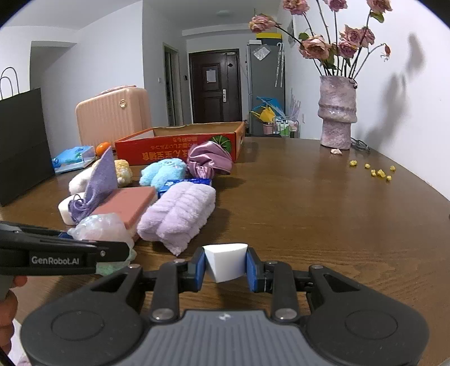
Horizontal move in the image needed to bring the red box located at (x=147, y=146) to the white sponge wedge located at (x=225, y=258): right.
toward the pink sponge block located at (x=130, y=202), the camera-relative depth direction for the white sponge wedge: farther
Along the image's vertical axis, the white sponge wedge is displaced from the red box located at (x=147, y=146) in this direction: down.
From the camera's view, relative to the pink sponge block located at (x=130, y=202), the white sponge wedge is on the right.
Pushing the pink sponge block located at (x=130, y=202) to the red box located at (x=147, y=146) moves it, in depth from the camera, farther
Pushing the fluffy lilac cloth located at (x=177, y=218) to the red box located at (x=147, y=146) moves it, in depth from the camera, farther
